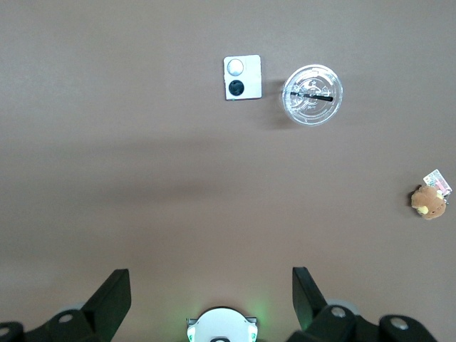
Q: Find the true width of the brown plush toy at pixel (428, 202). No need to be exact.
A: 7 centimeters
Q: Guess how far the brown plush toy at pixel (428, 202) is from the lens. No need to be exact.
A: 60 centimeters
